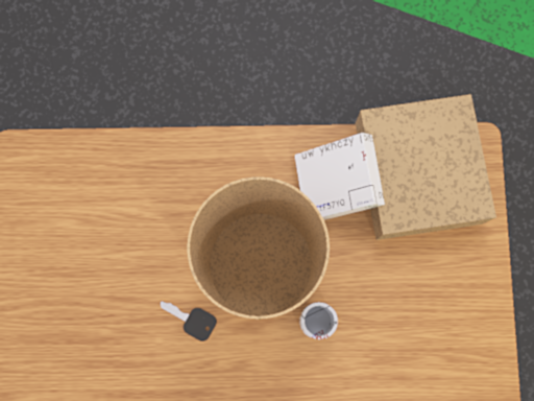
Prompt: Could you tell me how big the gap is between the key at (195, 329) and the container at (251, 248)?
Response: Around 15 mm

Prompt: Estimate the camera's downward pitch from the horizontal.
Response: Around 80°

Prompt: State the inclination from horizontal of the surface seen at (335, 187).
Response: Around 39°

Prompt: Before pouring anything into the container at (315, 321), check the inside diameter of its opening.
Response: Around 27 mm

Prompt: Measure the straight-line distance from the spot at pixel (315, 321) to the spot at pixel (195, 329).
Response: Around 114 mm

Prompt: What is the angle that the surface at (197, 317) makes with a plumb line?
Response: Around 90°

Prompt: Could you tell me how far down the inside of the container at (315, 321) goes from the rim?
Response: Around 33 mm

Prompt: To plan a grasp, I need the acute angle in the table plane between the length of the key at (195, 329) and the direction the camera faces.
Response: Around 60°

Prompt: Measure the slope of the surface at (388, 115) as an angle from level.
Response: Around 0°

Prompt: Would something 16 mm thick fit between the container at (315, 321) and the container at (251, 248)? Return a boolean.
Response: False

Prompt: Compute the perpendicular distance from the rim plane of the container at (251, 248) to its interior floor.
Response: Around 154 mm

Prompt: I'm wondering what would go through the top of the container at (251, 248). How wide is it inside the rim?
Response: Around 103 mm

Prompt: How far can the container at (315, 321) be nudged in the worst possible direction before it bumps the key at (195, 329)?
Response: Around 79 mm

